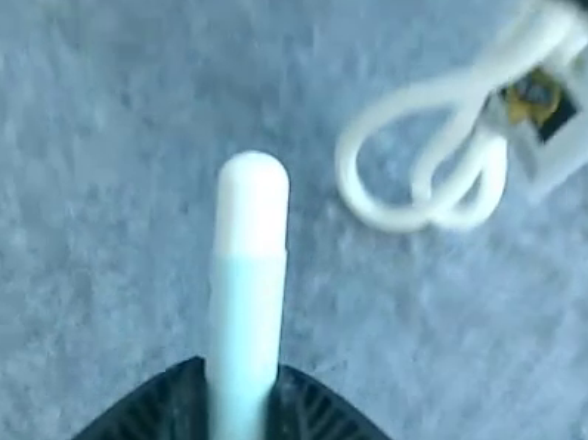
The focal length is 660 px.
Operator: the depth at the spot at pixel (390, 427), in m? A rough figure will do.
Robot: 0.18 metres
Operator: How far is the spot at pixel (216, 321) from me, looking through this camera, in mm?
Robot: 111 millimetres
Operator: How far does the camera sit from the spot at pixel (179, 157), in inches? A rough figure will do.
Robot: 7 inches
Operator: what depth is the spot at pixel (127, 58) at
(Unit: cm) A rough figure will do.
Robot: 19 centimetres
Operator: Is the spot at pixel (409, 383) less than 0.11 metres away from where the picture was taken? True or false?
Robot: false
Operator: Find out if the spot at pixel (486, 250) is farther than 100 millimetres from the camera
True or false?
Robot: true
